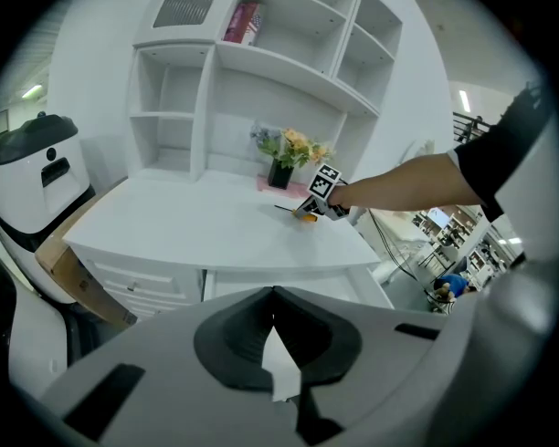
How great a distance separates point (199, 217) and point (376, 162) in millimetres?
1128

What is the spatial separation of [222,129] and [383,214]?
4.294 feet

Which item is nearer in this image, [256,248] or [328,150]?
[256,248]

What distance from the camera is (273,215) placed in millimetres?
480

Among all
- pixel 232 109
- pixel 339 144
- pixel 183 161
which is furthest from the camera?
pixel 339 144

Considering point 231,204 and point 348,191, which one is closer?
point 348,191

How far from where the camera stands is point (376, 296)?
0.419 metres

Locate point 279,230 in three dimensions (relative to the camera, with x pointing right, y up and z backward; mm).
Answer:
(1, -21, -424)

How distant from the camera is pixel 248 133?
618 millimetres

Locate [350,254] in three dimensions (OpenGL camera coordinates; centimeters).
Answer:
(24.2, -10.4, -43.9)

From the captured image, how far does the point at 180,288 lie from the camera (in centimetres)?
29.6

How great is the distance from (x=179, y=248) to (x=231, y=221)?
163 millimetres

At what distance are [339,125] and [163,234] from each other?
964mm

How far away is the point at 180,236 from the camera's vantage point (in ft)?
0.915

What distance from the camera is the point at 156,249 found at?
0.750 feet

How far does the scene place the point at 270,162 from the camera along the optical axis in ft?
2.403

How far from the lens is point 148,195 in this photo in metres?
0.341

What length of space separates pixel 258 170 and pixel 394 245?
3.468 ft

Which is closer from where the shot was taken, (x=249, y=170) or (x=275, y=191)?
(x=275, y=191)

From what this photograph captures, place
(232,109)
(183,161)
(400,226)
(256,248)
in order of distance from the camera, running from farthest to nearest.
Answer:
(400,226)
(183,161)
(232,109)
(256,248)

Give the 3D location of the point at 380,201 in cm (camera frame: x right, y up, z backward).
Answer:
(25.6, 5.6, -30.7)

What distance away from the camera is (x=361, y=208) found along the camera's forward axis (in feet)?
3.773

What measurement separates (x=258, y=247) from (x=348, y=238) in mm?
378
